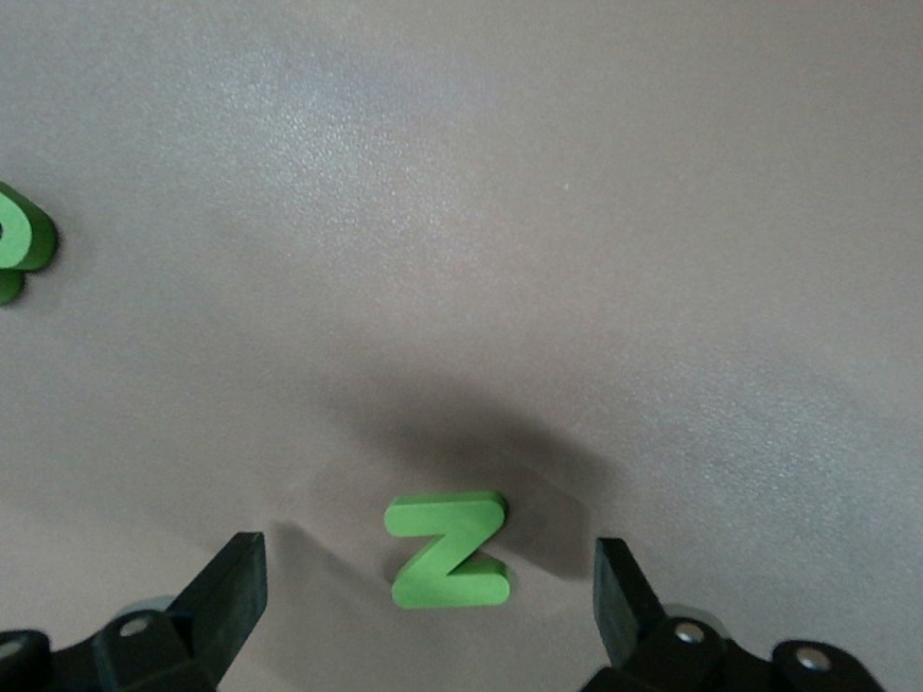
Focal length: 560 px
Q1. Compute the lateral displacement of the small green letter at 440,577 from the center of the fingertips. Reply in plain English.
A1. That's 0.4 centimetres to the right.

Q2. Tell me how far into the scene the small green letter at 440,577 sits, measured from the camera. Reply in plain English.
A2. It's about 14.9 centimetres away.

